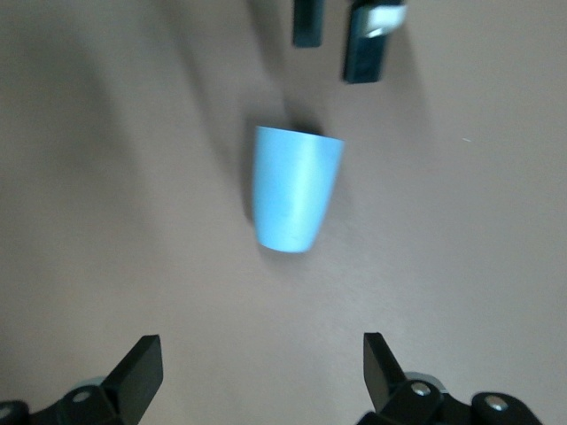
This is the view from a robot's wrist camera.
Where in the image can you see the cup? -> (295,188)
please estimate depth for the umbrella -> I can't see the umbrella here.
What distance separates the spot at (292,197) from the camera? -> around 29.7 cm
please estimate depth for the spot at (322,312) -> around 37.3 cm
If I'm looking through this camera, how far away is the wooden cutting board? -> I don't see any wooden cutting board in this image.
